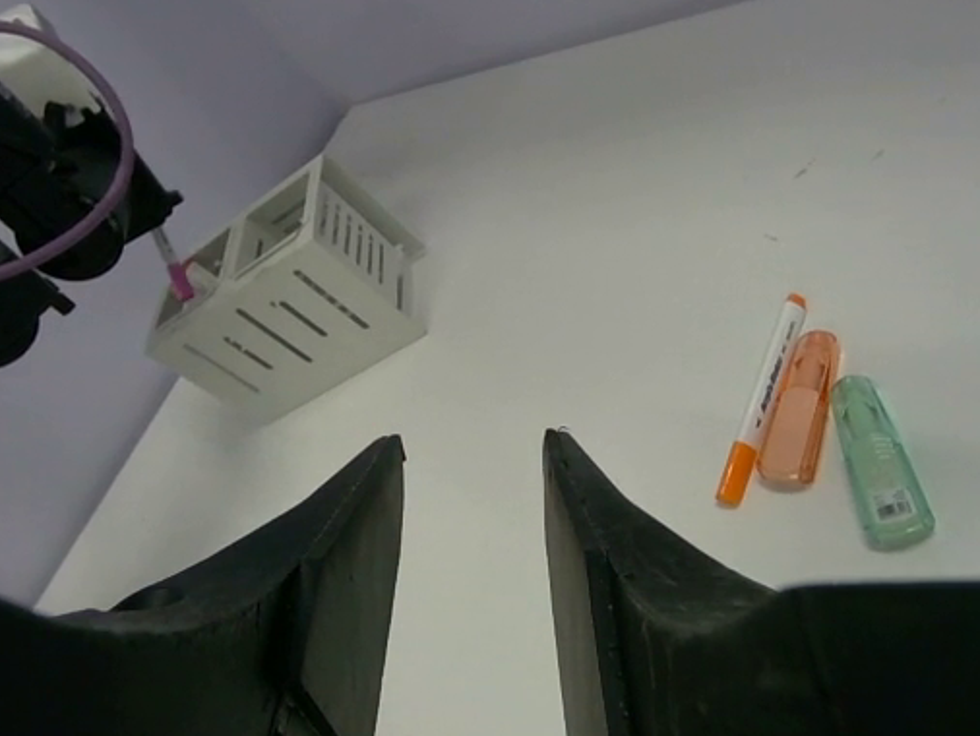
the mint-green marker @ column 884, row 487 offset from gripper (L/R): 17.0 centimeters to the right
